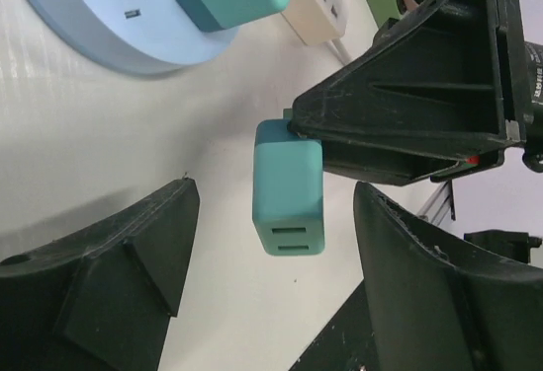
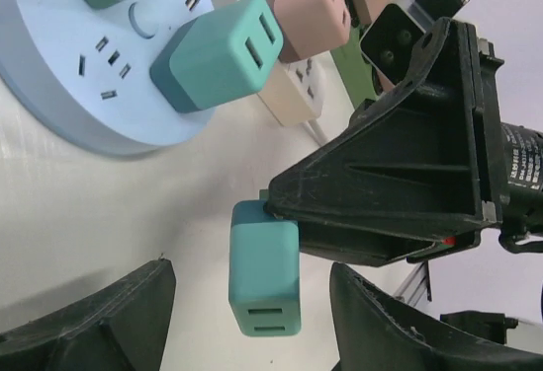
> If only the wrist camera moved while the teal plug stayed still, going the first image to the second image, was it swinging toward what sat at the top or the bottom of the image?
the top
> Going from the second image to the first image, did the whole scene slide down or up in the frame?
up
